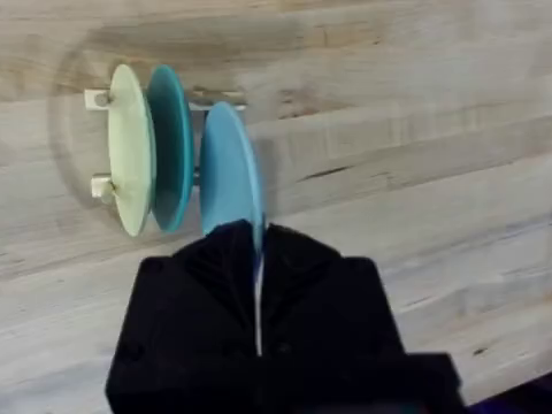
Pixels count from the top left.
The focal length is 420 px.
The camera's distance to the cream-yellow plate near (128, 151) comes out to twenty-seven centimetres.
Between the teal plate near (170, 147) and the dish rack near (97, 100), the greater distance from the camera belongs to the dish rack.
The point at (443, 343) sits fifty-two centimetres from the camera.
Comparing the point at (130, 116) and the point at (475, 46), the more distant object is the point at (475, 46).
From the look of it, the point at (340, 208) is forty-three centimetres from the camera.
The depth of the point at (147, 32) is thirty-three centimetres.
Looking through the camera, the point at (217, 96) is about thirty-five centimetres away.
The z-distance from the camera to the point at (373, 38) is forty centimetres.
